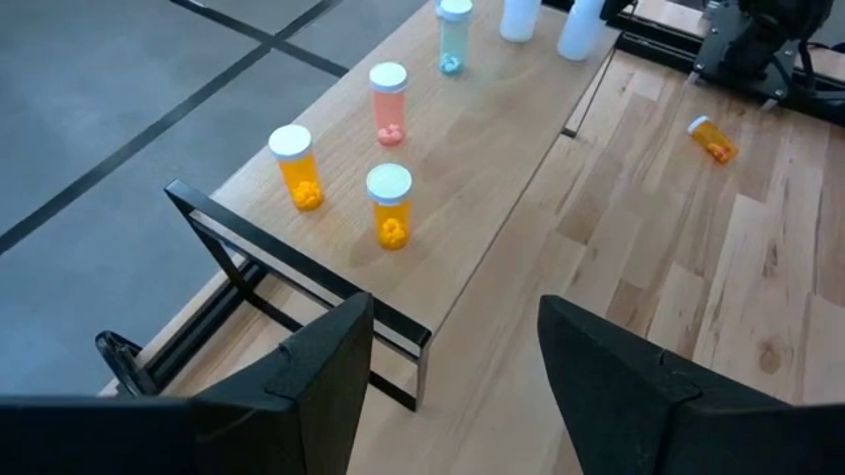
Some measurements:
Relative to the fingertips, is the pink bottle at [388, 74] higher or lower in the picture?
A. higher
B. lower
A
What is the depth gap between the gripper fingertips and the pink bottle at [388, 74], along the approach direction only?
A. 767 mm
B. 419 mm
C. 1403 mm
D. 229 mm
D
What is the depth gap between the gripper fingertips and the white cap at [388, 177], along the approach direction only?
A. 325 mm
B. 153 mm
B
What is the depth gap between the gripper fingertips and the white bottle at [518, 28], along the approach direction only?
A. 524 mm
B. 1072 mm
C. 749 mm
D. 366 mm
D
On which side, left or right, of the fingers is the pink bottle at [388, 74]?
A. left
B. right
A
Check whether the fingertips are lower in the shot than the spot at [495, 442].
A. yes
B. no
B
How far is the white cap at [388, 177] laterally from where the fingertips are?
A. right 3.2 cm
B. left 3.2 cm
B
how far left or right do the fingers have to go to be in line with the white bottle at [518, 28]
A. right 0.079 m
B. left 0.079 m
A
